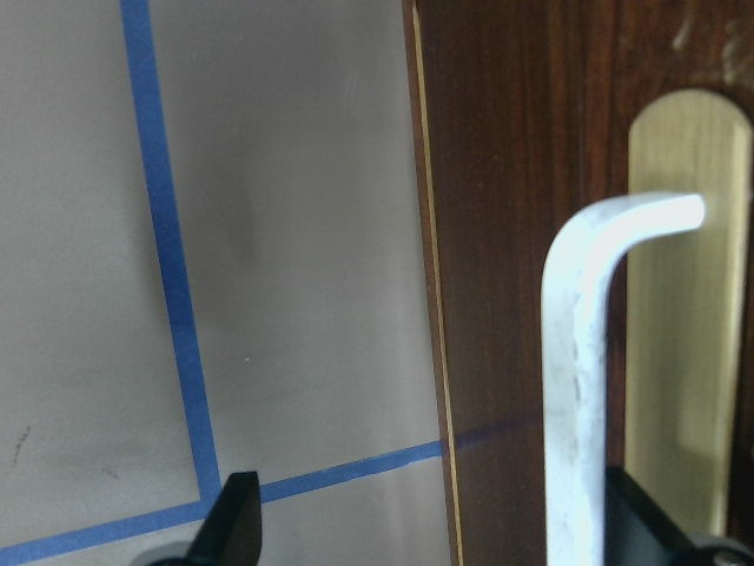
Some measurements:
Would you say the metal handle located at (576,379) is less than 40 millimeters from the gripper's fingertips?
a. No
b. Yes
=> a.
